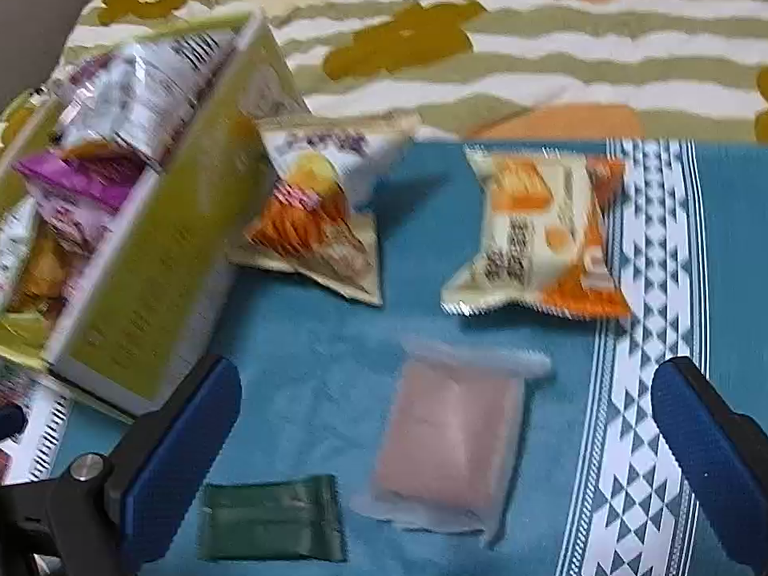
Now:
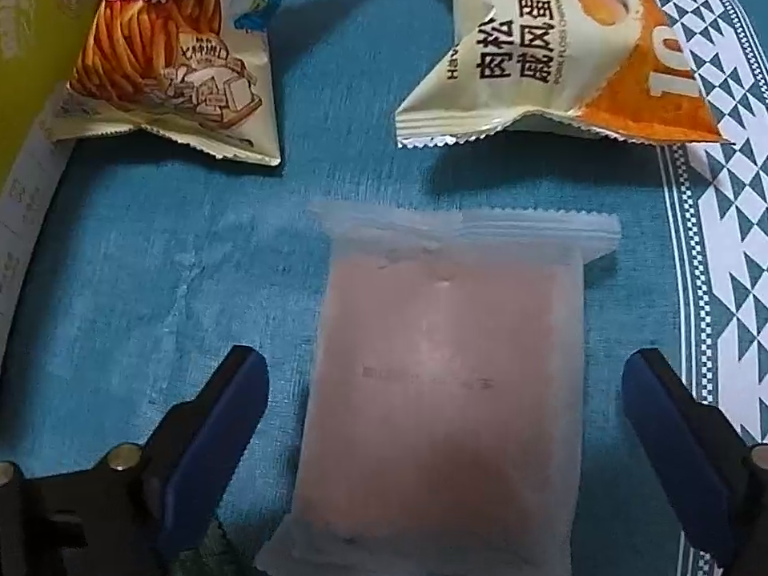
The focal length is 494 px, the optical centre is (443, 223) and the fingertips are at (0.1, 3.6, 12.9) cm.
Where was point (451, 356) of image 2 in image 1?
[454, 418]
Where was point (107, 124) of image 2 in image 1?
[270, 261]
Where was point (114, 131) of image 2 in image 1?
[277, 268]
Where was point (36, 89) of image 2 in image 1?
[219, 230]
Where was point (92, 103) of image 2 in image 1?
[262, 248]
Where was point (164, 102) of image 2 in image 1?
[313, 261]
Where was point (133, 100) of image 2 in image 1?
[293, 256]
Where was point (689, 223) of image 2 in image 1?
[606, 359]
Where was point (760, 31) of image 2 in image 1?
[711, 211]
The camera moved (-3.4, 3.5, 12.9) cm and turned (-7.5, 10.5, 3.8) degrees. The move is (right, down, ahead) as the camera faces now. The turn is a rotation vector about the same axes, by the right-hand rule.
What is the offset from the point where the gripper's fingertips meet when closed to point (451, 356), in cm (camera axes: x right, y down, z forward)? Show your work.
Match in image 1: (454, 418)
Lens distortion: small
Without the rotation = (454, 418) rotated by (7.5, -10.5, -3.8) degrees = (375, 350)
Disparity in x = 375 - 451 = -76 px
Pixels from centre = 375 - 443 = -68 px
Depth = (focal length * move right - pixels from centre * move ahead) / disparity = (494 * (-3.4) - (-68) * 12.9) / (-76) = (-1679.6 - (-877.2)) / (-76) = -802.4 / (-76) = 10.6 cm
Right of the camera = (x - centre x) * depth / focal length = (451 - 443) * 10.6 / 494 = 0.2 cm
Down from the camera = (y - centre y) * depth / focal length = (356 - 223) * 10.6 / 494 = 2.9 cm
Offset = (right, down, depth) - fingertips = (0.2, 2.9, 10.6) - (0.1, 3.6, 12.9) = (0.1, -0.7, -2.3) cm
Between the fingers? maybe
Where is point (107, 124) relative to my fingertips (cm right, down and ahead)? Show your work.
Match in image 1: (270, 261)
Lens distortion: too large to triangulate
Depth by eye: about 16.4 cm
Right of the camera: about -13.7 cm
Down from the camera: about -4.0 cm
Offset = (right, down, depth) - fingertips = (-13.7, -4.0, 16.4) - (0.1, 3.6, 12.9) = (-13.8, -7.6, 3.5) cm
Between the fingers? no
